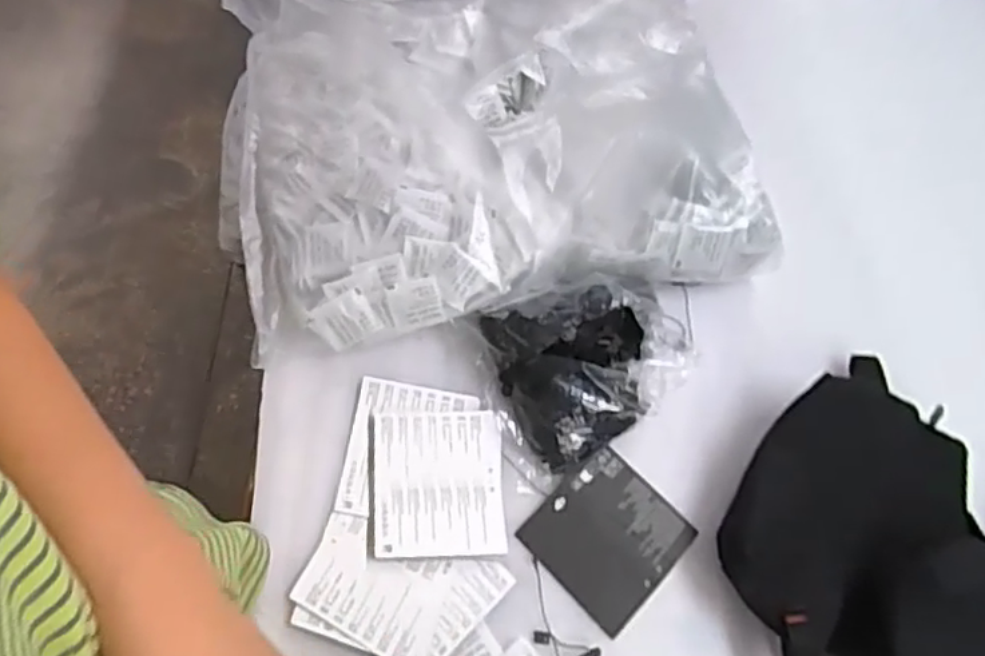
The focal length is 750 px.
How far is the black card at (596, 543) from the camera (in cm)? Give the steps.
Edges: (555, 488), (657, 589)
Physical size ≈ 10.0 cm
Size in the image = √((657 - 555)² + (589 - 488)²) = 144 px
Depth = focal length · physical size / size in the image = 750 · 10.0 / 144 = 52.1 cm
